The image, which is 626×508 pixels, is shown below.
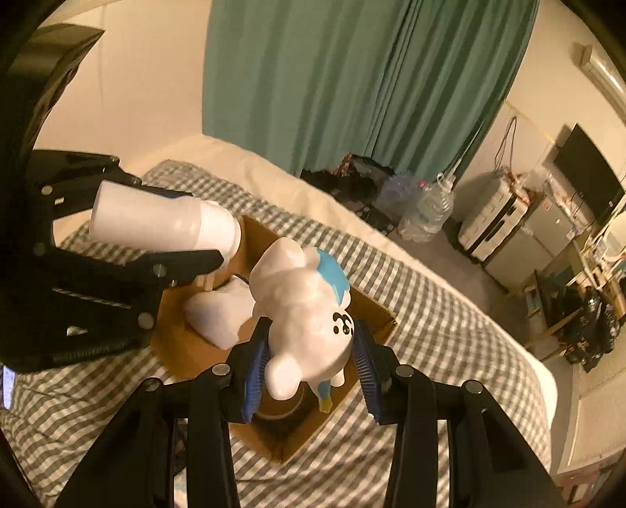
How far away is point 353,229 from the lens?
51.2cm

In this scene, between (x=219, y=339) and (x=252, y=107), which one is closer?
(x=219, y=339)

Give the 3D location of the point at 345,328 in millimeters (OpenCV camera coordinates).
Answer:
(17, 31, 111)

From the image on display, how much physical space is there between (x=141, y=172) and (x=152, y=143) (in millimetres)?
143

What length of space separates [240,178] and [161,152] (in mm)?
311

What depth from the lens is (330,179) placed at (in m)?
1.503

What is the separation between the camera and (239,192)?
1.491ft

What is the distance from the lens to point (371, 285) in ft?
1.171

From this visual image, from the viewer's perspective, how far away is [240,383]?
0.074 meters

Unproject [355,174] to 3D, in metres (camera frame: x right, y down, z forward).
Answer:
(0.324, -0.640, 1.598)

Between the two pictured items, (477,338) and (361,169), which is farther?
(361,169)

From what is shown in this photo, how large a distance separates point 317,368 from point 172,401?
0.065m

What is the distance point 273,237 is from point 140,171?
53.2 centimetres

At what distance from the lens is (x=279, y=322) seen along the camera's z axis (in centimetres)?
10.9

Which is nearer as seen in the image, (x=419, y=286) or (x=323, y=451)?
(x=323, y=451)

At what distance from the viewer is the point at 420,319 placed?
1.090ft

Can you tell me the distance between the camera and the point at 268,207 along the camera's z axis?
44.5 centimetres
